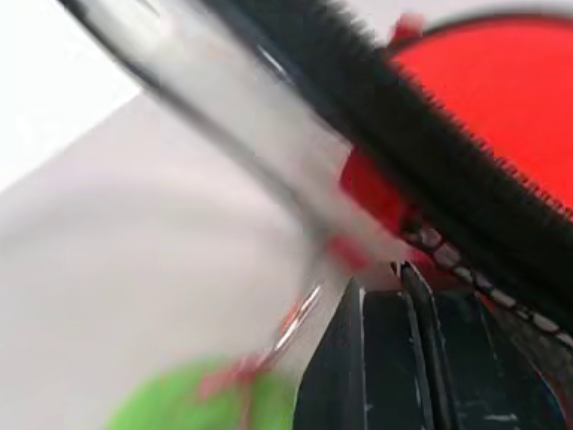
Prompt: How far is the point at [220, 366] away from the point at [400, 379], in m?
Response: 0.171 metres

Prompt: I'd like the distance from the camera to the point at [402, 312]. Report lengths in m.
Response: 0.074 metres

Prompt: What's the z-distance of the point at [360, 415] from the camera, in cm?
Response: 6.1 centimetres

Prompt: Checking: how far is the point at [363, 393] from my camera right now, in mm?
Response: 63 millimetres

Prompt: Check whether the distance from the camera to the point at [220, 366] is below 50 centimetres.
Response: yes

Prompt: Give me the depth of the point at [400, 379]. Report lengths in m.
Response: 0.064 metres

